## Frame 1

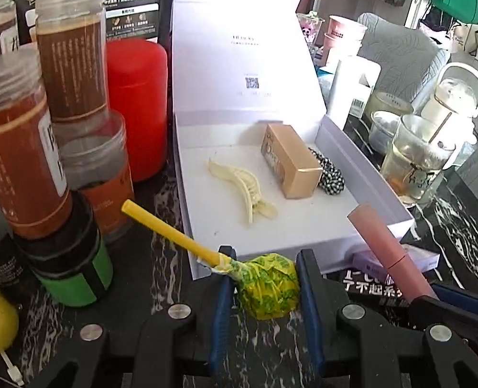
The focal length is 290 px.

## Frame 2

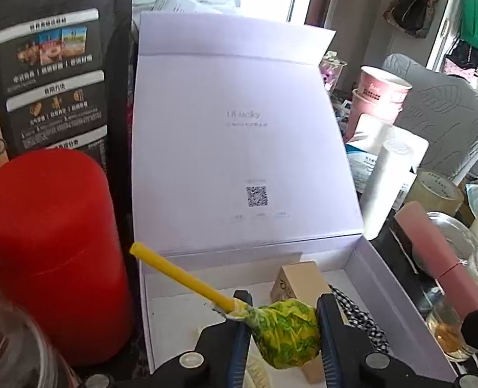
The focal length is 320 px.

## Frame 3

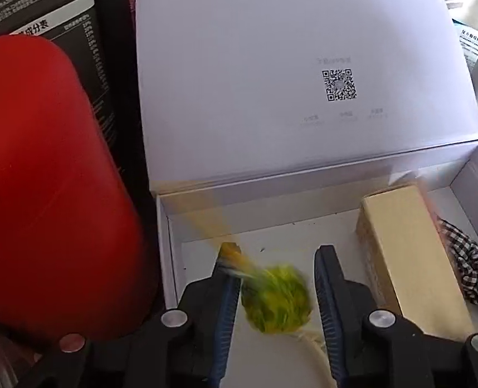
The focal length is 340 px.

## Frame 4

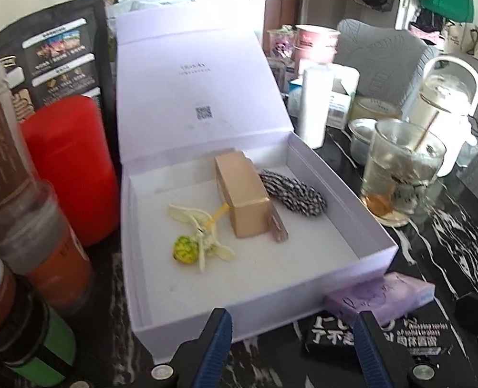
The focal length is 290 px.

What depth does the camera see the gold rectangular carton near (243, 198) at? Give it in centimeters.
28.6 centimeters
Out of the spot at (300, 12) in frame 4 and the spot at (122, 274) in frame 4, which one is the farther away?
the spot at (300, 12) in frame 4
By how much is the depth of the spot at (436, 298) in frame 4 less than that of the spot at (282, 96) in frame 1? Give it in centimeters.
16.6 centimeters
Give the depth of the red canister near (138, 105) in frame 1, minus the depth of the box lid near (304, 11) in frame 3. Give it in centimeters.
9.1 centimeters
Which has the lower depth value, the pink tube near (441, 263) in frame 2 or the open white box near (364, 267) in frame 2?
the pink tube
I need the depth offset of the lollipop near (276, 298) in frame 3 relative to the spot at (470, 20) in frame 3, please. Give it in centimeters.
-18.5 centimeters
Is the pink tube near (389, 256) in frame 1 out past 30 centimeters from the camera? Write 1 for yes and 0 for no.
0
